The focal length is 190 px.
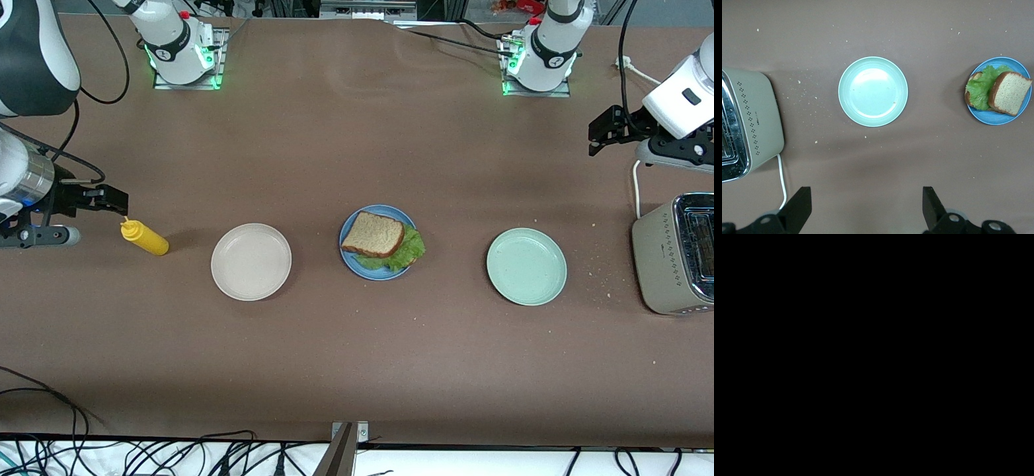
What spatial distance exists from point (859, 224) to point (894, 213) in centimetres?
12.2

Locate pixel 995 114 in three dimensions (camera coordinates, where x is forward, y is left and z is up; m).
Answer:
(0.572, -0.354, 0.015)

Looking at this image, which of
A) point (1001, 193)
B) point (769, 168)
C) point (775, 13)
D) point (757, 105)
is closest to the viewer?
point (757, 105)

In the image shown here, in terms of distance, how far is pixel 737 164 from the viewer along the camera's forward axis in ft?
1.295

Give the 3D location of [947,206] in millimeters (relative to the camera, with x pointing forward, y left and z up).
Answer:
(622, -223, -288)

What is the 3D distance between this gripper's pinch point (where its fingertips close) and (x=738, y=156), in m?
0.366

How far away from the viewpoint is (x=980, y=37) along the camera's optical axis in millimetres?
546

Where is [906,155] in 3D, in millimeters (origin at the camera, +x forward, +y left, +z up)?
(591, -83, -113)

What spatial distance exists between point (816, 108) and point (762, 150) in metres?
0.181

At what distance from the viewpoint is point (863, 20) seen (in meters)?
0.528

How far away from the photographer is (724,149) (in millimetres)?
390

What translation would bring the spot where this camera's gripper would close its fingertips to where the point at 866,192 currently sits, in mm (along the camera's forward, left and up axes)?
(441, 33, -173)

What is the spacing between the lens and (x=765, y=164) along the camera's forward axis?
22.79 inches

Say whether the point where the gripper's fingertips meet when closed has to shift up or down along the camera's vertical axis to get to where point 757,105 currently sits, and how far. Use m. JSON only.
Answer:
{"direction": "up", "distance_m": 0.093}

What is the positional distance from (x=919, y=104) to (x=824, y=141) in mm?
312

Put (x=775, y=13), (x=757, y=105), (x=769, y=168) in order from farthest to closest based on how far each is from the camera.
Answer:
(x=769, y=168), (x=775, y=13), (x=757, y=105)

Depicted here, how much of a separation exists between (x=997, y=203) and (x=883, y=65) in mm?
589

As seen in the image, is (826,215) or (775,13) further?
(826,215)

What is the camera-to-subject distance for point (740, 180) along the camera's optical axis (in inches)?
23.01

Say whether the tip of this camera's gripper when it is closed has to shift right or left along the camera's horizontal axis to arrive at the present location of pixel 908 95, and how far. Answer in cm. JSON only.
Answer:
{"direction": "right", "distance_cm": 9.5}

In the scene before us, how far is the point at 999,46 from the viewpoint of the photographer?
0.551 metres

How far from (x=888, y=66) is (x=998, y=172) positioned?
1.607ft

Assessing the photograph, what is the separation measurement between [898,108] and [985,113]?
266 millimetres

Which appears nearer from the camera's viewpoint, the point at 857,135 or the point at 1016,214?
the point at 857,135

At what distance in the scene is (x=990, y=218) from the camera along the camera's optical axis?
0.633m

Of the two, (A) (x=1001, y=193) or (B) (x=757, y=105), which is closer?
(B) (x=757, y=105)

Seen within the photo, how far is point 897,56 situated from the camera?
546 millimetres
